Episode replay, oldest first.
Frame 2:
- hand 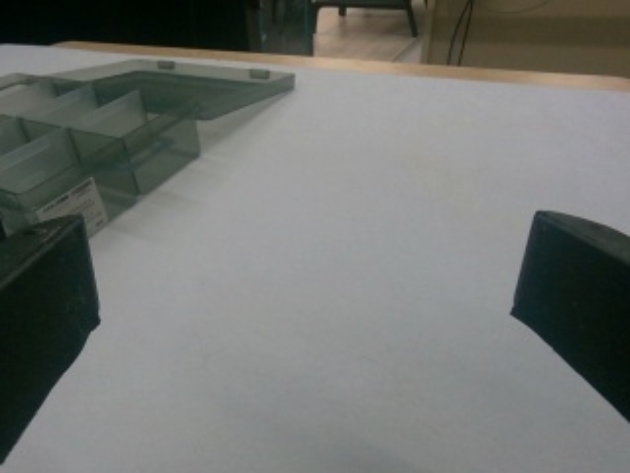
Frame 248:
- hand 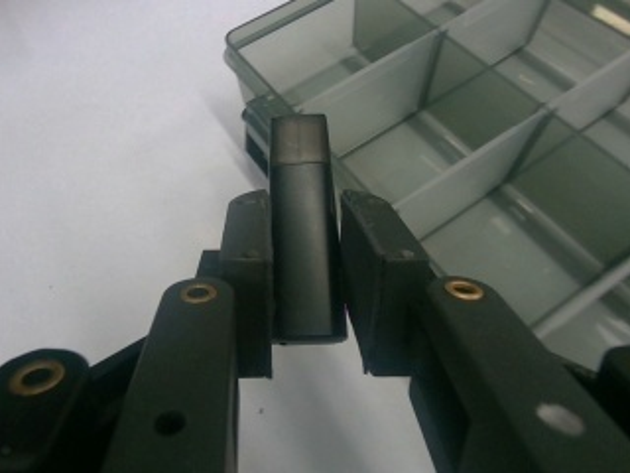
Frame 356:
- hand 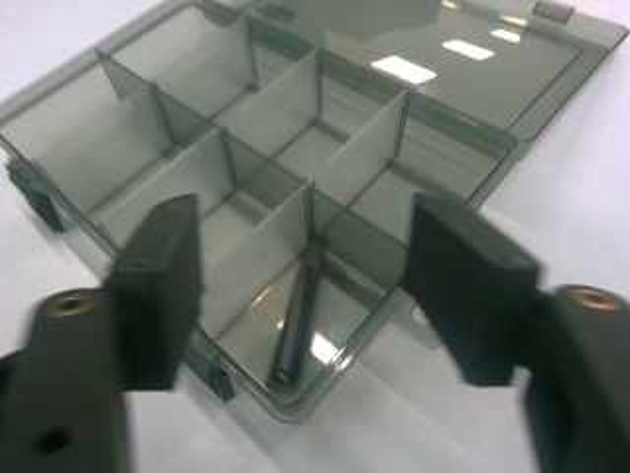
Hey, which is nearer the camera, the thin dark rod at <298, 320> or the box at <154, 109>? the thin dark rod
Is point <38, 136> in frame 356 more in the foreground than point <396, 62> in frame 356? yes
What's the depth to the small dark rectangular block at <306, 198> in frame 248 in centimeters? 10.4 centimeters
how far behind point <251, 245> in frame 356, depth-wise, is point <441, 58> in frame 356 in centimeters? 10.3 centimeters
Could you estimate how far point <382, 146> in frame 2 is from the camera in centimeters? 29.4 centimeters
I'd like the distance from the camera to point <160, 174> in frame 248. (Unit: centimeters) 18.3 centimeters
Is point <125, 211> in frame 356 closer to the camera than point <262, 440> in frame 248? no
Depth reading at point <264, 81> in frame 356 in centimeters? 24.3 centimeters
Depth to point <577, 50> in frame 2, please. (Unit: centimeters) 121.5 centimeters
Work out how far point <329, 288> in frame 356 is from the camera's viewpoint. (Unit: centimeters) 17.8 centimeters
